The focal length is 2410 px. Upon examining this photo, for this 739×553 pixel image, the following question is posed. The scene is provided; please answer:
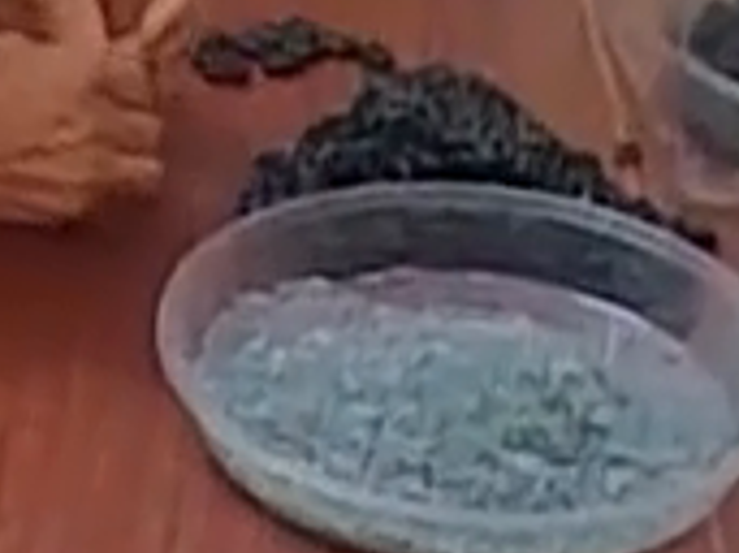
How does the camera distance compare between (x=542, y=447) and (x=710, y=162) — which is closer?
(x=542, y=447)

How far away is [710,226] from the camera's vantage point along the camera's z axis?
1.15m

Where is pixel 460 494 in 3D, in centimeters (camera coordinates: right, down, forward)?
(3.3, 7.9, 87.3)

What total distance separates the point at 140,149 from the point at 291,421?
0.22 m

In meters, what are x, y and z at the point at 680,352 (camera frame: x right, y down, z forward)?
(0.130, 0.031, 1.000)

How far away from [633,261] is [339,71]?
0.30 meters

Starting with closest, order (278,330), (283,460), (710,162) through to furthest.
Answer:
(283,460) < (278,330) < (710,162)

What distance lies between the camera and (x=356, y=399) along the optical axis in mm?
921

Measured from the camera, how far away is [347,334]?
967 mm

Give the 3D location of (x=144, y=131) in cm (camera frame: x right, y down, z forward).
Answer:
(-10.2, -6.6, 110.5)

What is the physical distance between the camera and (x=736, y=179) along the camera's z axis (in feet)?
3.79

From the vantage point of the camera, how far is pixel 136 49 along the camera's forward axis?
1.20m

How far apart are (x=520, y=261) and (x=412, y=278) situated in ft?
0.16

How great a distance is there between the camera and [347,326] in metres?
0.98

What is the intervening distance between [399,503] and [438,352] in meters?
0.08

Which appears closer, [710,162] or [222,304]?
[222,304]

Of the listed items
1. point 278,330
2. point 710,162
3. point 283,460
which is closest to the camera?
point 283,460

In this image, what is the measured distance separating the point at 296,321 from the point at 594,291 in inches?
5.66

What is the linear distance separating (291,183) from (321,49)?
0.775 feet

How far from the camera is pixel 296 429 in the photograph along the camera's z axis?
0.93m

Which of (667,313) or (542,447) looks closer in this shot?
(542,447)

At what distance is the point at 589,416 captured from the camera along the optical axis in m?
0.92

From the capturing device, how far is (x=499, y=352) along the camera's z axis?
0.92m
